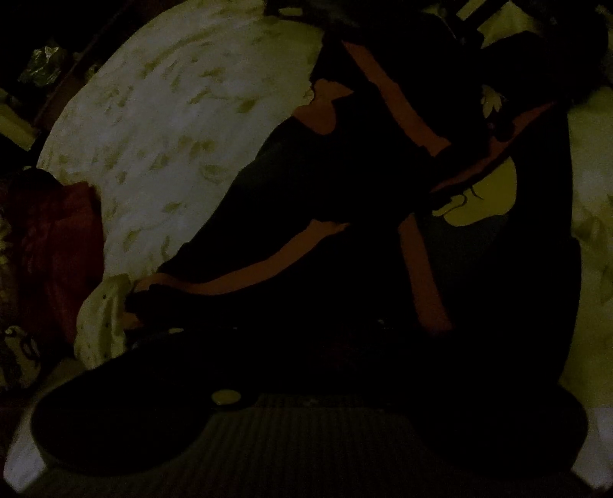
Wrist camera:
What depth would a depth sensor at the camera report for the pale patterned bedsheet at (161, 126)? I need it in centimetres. ~36.8 cm
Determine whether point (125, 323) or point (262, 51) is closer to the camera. Point (125, 323)
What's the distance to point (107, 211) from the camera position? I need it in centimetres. ~38.1 cm
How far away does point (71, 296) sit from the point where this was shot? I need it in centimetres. ~30.8 cm
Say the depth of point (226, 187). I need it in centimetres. ~30.0 cm
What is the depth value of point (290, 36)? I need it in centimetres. ~33.2 cm
